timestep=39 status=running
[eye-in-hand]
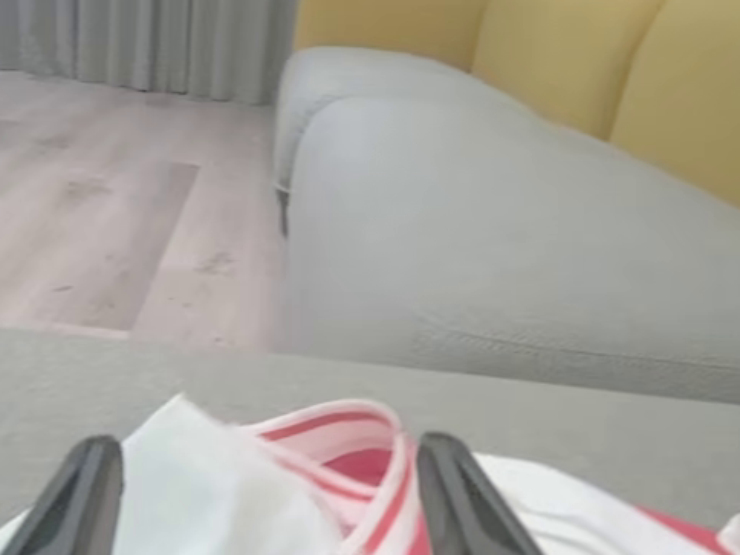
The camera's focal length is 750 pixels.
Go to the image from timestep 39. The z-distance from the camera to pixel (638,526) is 0.7 ft.
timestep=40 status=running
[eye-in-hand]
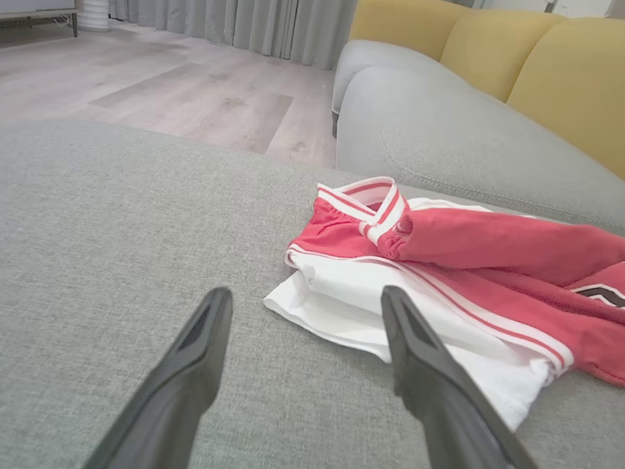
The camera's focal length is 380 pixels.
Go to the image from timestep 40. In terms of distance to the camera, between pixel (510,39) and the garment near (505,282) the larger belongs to pixel (510,39).
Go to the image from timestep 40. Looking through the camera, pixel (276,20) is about 10.8 ft away.
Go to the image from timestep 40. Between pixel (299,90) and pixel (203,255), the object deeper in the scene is pixel (299,90).
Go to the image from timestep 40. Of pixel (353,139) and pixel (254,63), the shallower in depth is pixel (353,139).
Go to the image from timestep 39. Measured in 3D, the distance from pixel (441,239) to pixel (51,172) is 5.2 ft.
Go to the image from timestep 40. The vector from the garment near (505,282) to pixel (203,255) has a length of 0.6 ft.
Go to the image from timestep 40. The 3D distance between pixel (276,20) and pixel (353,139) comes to 9.4 ft.
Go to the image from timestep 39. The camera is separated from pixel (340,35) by 8.9 ft.
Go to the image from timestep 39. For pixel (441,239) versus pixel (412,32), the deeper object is pixel (412,32).
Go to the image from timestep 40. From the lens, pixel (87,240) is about 0.7 ft away.
